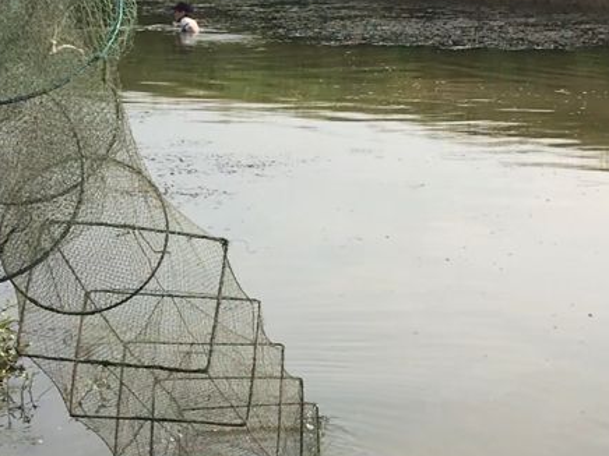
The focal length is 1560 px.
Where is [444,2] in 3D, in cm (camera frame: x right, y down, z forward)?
(171, -277, 1920)

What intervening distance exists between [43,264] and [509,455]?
1444 millimetres

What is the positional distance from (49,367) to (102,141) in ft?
5.98

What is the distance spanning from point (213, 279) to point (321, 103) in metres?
6.44

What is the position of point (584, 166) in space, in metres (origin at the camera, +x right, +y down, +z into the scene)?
(1.51, -0.33, 8.57)

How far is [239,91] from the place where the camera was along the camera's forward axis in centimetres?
1173

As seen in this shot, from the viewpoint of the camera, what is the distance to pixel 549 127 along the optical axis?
9913 millimetres

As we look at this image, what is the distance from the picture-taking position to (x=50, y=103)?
2936 millimetres

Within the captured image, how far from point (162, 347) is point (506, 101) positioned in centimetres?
688

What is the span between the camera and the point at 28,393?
4.85 m

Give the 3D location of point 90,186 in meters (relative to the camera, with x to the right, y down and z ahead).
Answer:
(-0.46, -0.09, 3.34)

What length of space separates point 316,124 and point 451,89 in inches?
71.5

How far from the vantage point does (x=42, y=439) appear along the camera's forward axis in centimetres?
449

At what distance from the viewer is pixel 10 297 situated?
222 inches

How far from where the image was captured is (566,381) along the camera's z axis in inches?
198

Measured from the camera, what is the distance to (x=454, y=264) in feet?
21.2

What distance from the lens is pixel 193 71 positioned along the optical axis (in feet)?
42.5

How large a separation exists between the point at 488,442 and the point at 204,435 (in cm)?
84
